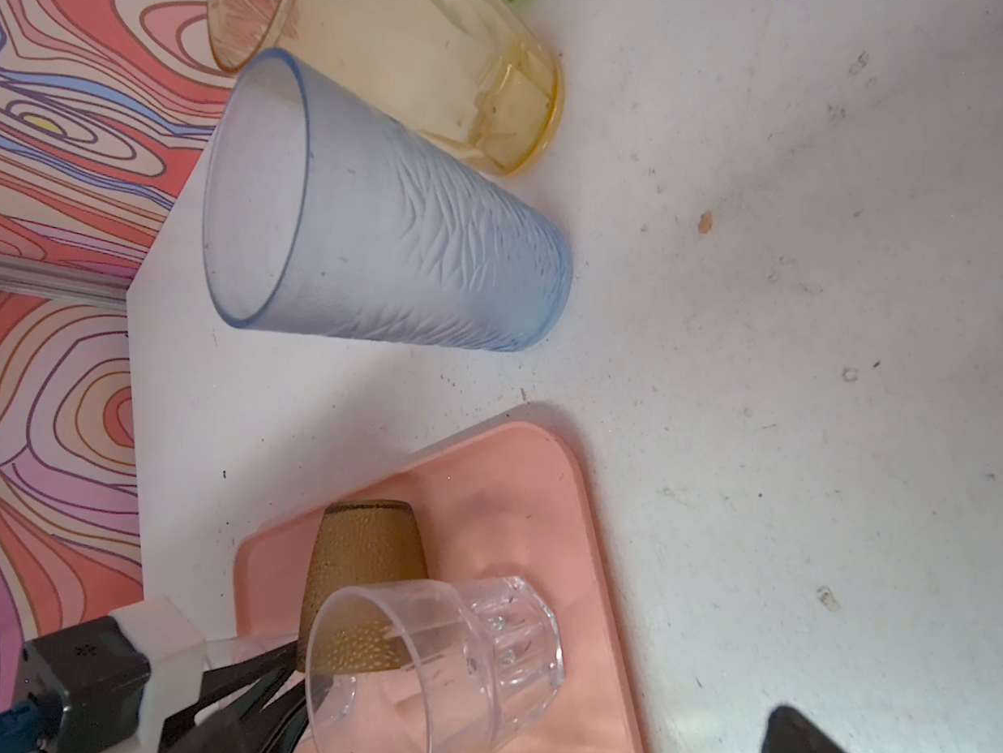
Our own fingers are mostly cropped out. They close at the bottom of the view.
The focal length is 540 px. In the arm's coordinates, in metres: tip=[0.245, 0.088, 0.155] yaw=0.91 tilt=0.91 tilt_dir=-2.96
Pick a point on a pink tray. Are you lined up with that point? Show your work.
Pink tray: pixel (500, 498)
Spot straight below the gripper: (760, 601)
Error right in the image ≈ -0.124 m
Error up in the image ≈ 0.033 m
Image right, in the arm's axes = (cos(yaw), sin(yaw)) = (cos(0.91), sin(0.91)) = (0.614, 0.790)
Image up, in the arm's axes = (-sin(yaw), cos(yaw)) = (-0.790, 0.614)
Move = error right × image right + error up × image up = -0.124 × (0.614, 0.790) + 0.033 × (-0.790, 0.614) = (-0.102, -0.078) m
Goal = tip + move = (0.245, 0.088) + (-0.102, -0.078) = (0.143, 0.010) m
Distance to move = √((-0.102)² + (-0.078)²) = 0.128 m
Lined up (within 0.02 m)? 0.128 ≥ 0.02, so no
